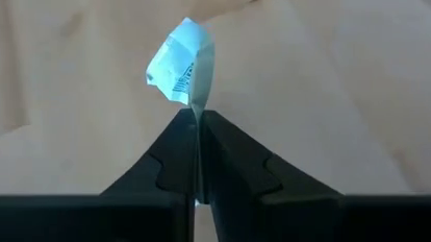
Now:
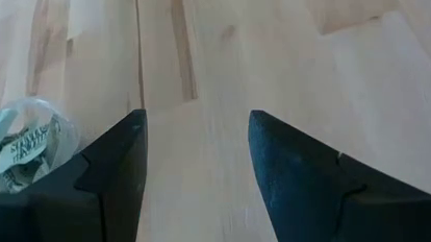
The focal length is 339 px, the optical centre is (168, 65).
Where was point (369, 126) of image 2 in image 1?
hidden
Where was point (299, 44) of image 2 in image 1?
[166, 37]
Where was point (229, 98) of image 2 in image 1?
[74, 120]
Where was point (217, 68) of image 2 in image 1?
[56, 76]
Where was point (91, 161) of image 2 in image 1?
on the gripper
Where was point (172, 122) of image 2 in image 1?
out of view
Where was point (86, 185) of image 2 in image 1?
on the gripper
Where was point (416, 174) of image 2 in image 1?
hidden
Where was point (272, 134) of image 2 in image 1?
on the gripper
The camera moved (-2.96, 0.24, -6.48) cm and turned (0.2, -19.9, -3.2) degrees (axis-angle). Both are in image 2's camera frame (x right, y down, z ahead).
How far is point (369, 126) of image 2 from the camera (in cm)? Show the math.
In image 1: hidden, so can't triangulate
Estimated depth ≈ 17.2 cm
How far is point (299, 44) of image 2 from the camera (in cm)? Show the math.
In image 1: (166, 37)
Lens distortion: small
Without the rotation = (166, 37) rotated by (-0.2, 19.9, 3.2) degrees = (290, 40)
Parallax in x = 290 − 299 = -9 px, too small to triangulate
Estimated depth ≈ 21.2 cm
